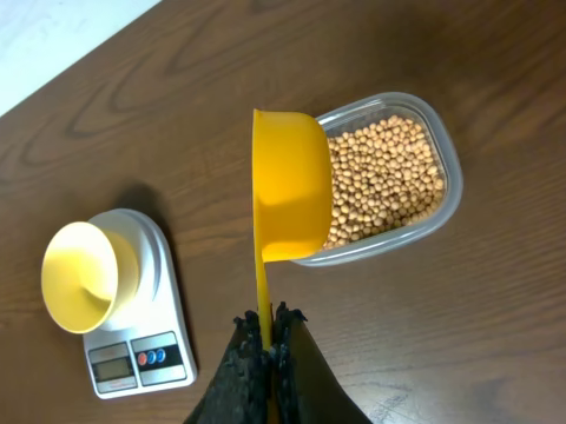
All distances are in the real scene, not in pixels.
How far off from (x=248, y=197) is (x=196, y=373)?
0.671 ft

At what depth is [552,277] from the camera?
1.029ft

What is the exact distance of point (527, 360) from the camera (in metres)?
0.31

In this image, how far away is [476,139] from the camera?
1.129 feet

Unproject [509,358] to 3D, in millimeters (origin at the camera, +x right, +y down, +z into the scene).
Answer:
(182, 118, 319)

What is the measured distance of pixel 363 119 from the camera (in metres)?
0.33

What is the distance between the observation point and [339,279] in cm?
37.7

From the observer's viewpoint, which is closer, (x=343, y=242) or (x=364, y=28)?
(x=343, y=242)

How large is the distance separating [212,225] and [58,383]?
328 mm

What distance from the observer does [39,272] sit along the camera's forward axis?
54.7 centimetres

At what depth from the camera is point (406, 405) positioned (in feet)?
1.13

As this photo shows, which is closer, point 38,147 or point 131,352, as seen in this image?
point 131,352

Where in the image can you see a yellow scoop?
[287,187]

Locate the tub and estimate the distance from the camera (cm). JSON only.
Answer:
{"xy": [454, 193], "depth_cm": 28.1}

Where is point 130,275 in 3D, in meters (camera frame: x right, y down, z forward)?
(-0.164, 0.068, 0.401)

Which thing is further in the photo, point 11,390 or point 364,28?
point 11,390

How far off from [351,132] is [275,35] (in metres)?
0.18

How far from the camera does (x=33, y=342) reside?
1.764ft

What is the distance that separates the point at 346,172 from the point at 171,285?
0.772 feet
